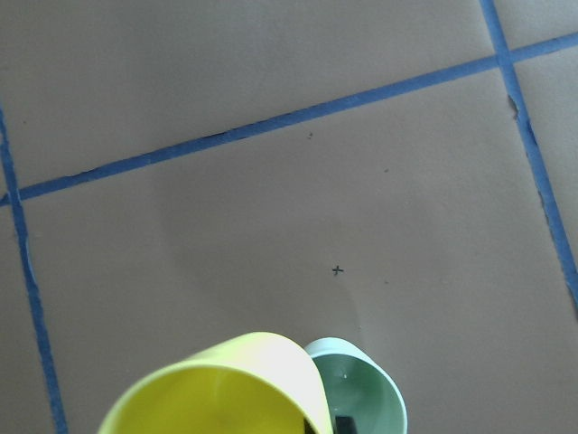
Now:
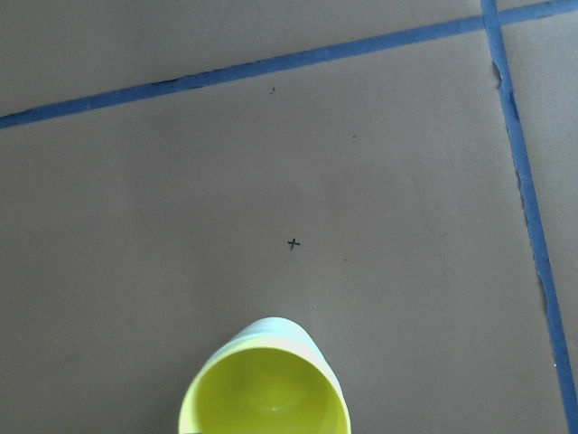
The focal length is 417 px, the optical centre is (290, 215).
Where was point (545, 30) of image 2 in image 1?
[554, 63]
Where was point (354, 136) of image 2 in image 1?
[386, 171]
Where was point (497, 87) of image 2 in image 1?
[514, 117]
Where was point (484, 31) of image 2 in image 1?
[498, 69]
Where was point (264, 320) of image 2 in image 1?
[319, 341]
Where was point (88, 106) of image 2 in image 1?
[151, 161]
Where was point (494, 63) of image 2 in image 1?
[510, 96]
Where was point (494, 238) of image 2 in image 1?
[523, 254]
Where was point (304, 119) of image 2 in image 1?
[341, 159]
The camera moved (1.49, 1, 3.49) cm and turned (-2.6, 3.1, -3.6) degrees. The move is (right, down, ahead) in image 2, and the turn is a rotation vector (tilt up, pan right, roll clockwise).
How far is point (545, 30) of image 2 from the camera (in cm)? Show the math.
Match in image 1: (554, 63)
Lens distortion: small
Corrected for the turn = (554, 63) rotated by (2.6, -3.1, 3.6) degrees = (537, 63)
Shift in y = 63 - 30 = 33 px
Pixels from centre = 63 - 215 = -152 px
Depth = (focal length * move down - pixels from centre * move ahead) / shift = (417 * 1 - (-152) * 3.49) / 33 = (417 - (-530.48)) / 33 = 947.48 / 33 = 28.7 cm
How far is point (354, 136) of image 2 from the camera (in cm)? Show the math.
Match in image 1: (386, 171)
Lens distortion: small
Corrected for the turn = (386, 171) rotated by (2.6, -3.1, 3.6) degrees = (366, 158)
Shift in y = 158 - 136 = 22 px
Pixels from centre = 158 - 215 = -57 px
Depth = (focal length * move down - pixels from centre * move ahead) / shift = (417 * 1 - (-57) * 3.49) / 22 = (417 - (-198.93)) / 22 = 615.93 / 22 = 28.0 cm
